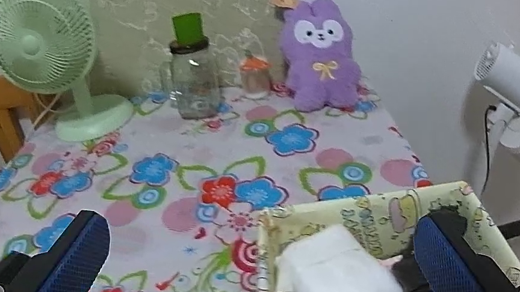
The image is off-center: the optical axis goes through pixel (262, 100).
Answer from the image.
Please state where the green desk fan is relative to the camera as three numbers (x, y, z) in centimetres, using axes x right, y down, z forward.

(-35.0, -12.3, 50.9)

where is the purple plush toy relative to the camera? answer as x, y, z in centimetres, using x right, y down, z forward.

(10.1, -13.2, 66.7)

